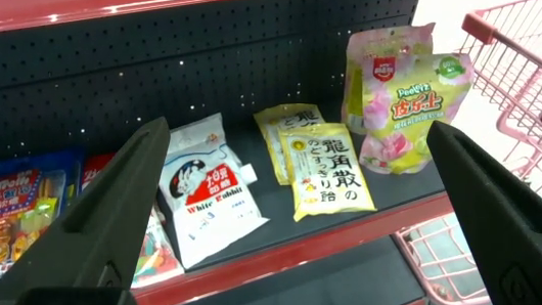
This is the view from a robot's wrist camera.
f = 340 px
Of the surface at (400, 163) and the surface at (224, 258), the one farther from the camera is the surface at (400, 163).
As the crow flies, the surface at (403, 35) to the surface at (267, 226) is 0.39 metres.
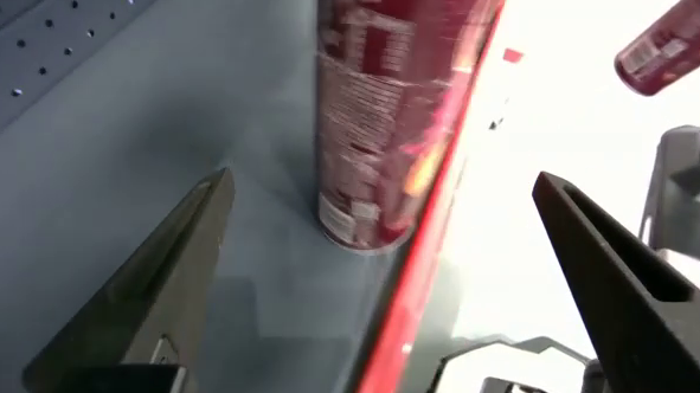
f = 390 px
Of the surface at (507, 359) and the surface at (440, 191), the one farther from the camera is the surface at (507, 359).
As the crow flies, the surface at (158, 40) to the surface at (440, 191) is 0.28 metres.
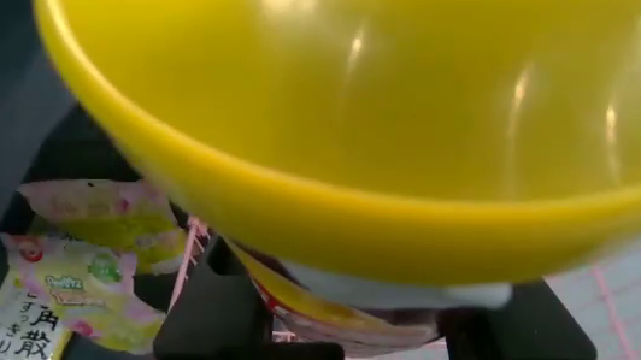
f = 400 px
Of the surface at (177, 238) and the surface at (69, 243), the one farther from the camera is the surface at (177, 238).
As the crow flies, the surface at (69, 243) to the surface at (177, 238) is 0.13 metres.
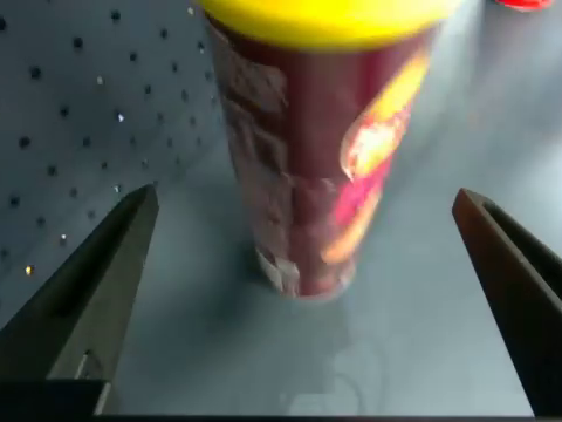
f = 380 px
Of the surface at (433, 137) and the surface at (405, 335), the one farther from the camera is the surface at (433, 137).
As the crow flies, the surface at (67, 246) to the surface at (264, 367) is 0.16 metres.
